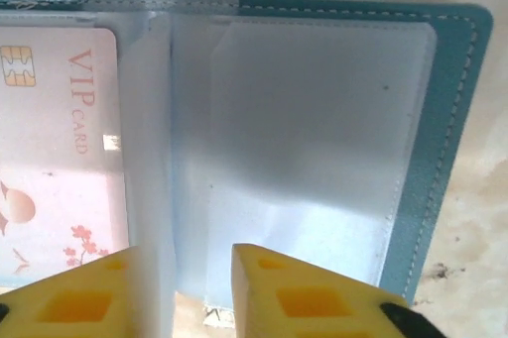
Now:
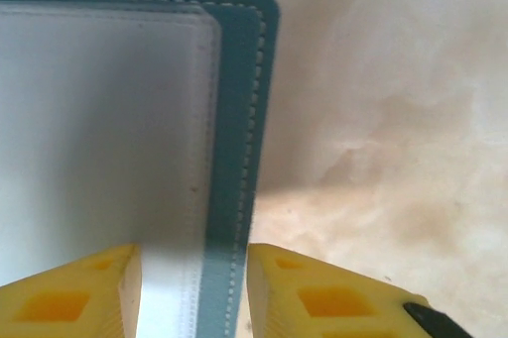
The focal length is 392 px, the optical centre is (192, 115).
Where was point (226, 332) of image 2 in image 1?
hidden
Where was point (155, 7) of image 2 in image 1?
[367, 17]
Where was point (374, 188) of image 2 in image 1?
out of view
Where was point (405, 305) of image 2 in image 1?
on the gripper
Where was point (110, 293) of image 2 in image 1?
on the gripper
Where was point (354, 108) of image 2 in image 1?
out of view
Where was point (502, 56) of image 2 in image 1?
out of view
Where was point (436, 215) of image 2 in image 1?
out of view
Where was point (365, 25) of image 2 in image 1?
out of view
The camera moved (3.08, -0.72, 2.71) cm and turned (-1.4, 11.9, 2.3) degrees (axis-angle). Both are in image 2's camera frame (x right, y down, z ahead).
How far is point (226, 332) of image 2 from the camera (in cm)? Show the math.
Match in image 1: hidden, so can't triangulate
Depth ≈ 12.3 cm
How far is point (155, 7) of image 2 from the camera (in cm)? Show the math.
Match in image 1: (367, 17)
Lens distortion: small
With the camera's turn undone = (367, 17) rotated by (1.4, -11.9, -2.3) degrees = (273, 9)
Parallax in x = 273 − 155 = 118 px
Pixels from centre = 273 − 192 = 81 px
Depth = (focal length × move right − pixels from centre × move ahead) / parallax = (392 × 3.08 − 81 × 2.71) / 118 = (1207.36 − 219.51) / 118 = 987.85 / 118 = 8.4 cm
